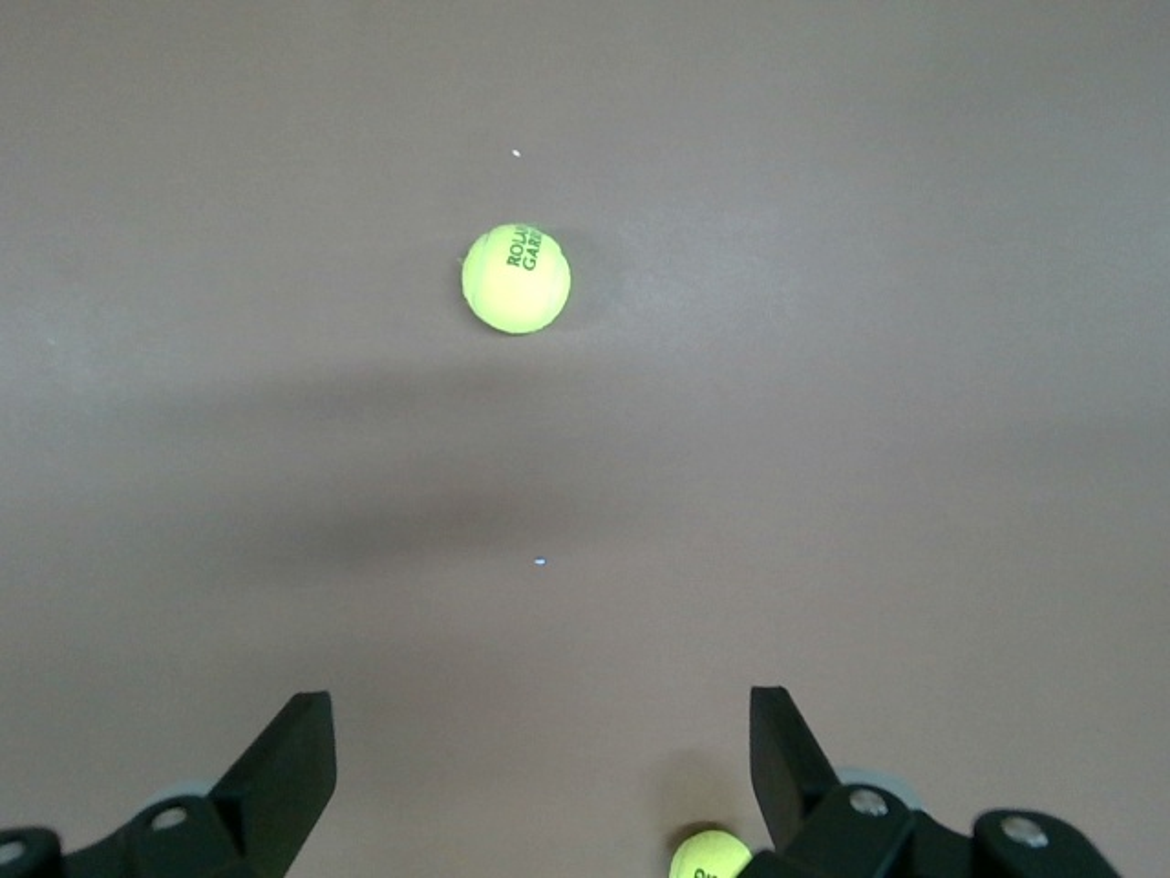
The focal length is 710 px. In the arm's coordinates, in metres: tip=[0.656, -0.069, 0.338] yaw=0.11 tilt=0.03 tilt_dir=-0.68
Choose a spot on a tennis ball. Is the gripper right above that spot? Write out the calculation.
Tennis ball: at (514, 269)
Going straight down, the gripper lands at: (557, 459)
Gap right in the picture ≈ -0.022 m
Gap up in the picture ≈ 0.124 m
Picture right, in the arm's axes = (cos(yaw), sin(yaw)) = (cos(0.11), sin(0.11)) = (0.994, 0.110)
Picture up, in the arm's axes = (-sin(yaw), cos(yaw)) = (-0.110, 0.994)
Move = gap right * picture right + gap up * picture up = -0.022 * (0.994, 0.110) + 0.124 * (-0.110, 0.994) = (-0.036, 0.121) m
Target = tip + move = (0.656, -0.069) + (-0.036, 0.121) = (0.620, 0.052) m
Length of the move = sqrt((-0.036)^2 + 0.121^2) = 0.126 m
Lined up (within 0.02 m)? 0.126 >= 0.02, so no
